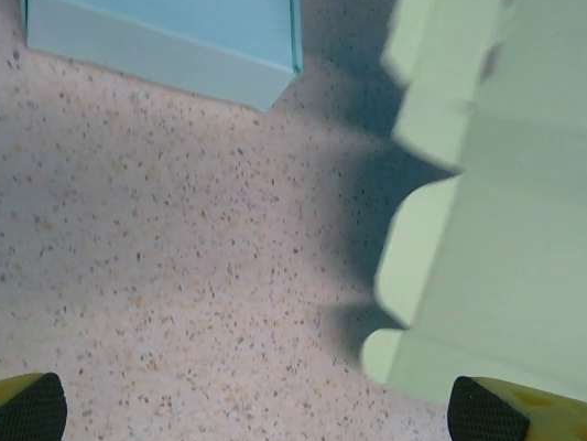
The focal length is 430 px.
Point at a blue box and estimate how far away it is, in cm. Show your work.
Location: (163, 30)
Endpoints: (25, 43), (302, 43)
Size in pixels = 302 - 25 = 277 px
Physical size: about 15.7 cm
Depth = focal length * physical size / size in pixels = 430 * 15.7 / 277 = 24.4 cm
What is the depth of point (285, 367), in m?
0.265
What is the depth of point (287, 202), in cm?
29.0
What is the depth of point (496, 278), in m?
0.251
